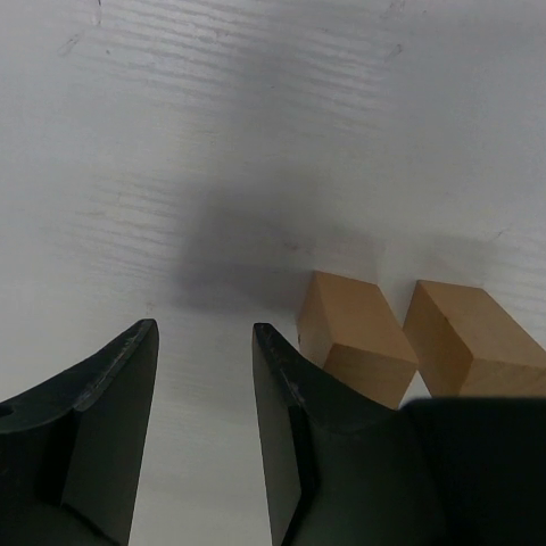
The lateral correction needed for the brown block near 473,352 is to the right.
